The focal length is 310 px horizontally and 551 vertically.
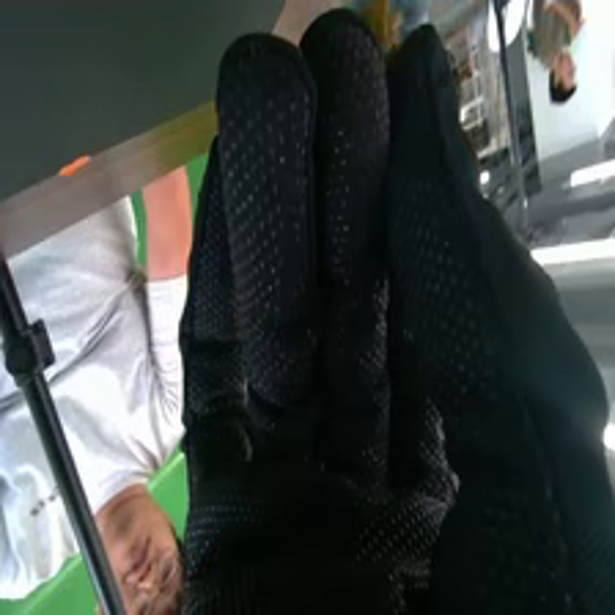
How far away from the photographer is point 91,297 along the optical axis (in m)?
0.543

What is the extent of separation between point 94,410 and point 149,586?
24.3 cm

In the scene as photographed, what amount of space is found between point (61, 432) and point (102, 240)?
26.9cm

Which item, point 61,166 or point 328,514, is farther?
point 61,166

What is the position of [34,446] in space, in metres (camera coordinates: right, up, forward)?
(-0.439, -0.126, 0.488)

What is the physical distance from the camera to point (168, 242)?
1.912ft

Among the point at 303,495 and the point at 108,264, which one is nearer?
the point at 303,495

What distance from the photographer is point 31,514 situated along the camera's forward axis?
0.505m

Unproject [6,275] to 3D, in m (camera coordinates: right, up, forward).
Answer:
(-0.309, 0.017, 0.313)

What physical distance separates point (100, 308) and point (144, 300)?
3.08 inches

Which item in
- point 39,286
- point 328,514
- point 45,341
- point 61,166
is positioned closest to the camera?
point 328,514

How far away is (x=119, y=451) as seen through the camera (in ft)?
2.002

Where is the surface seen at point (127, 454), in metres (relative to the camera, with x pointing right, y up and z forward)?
(-0.370, -0.170, 0.624)

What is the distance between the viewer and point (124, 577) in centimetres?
62.4

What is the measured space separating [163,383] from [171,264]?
5.96 inches

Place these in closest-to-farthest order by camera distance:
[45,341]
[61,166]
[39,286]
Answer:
[61,166]
[45,341]
[39,286]

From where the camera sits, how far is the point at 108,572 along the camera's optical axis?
1.182 ft

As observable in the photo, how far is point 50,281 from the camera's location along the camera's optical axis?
49.8cm

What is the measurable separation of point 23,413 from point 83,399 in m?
0.087

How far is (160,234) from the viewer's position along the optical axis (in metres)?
0.579

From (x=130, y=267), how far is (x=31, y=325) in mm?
277

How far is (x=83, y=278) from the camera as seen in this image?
0.530 meters

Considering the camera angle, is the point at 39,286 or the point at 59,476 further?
the point at 39,286
